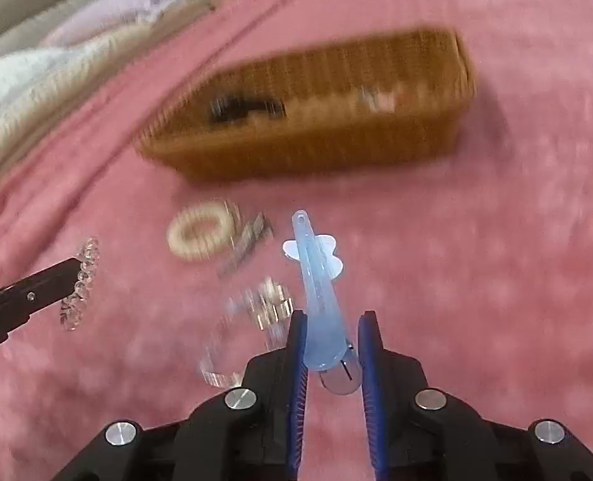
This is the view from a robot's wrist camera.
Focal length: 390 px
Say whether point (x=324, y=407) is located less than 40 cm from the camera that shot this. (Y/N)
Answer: Y.
